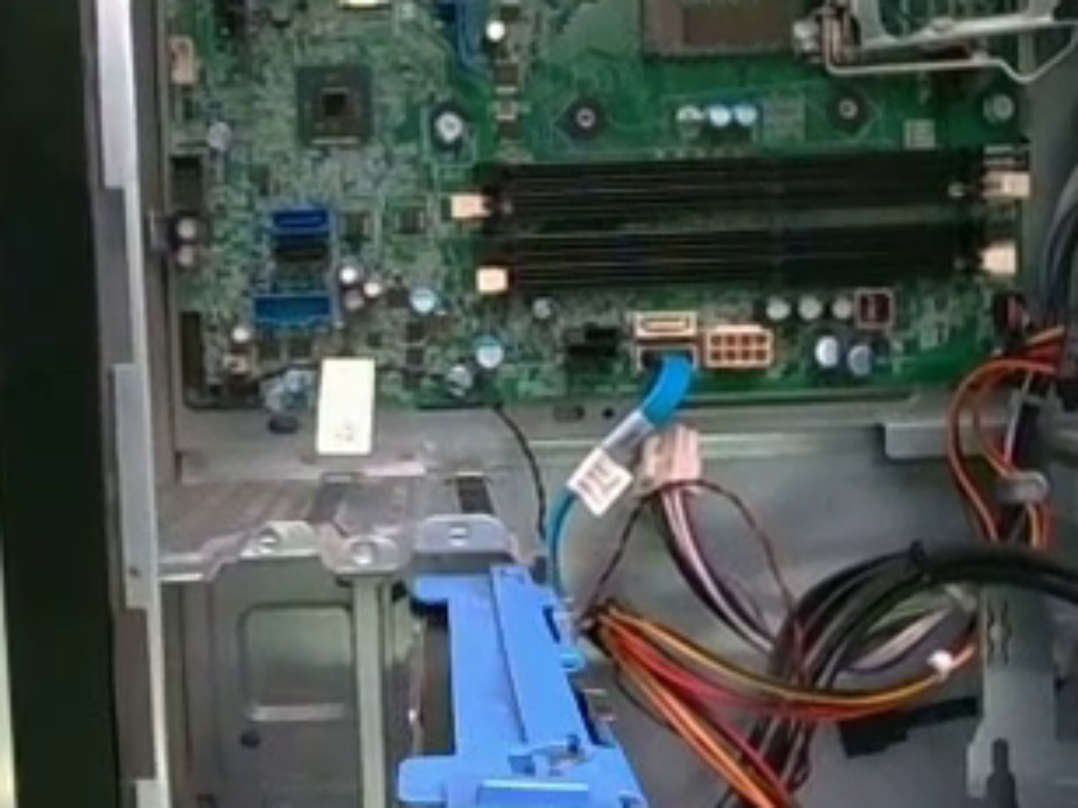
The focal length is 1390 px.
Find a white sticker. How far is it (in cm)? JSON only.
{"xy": [344, 379], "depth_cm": 34.2}
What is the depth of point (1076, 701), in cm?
36.0
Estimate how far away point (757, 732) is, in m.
0.356
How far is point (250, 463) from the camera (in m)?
0.405
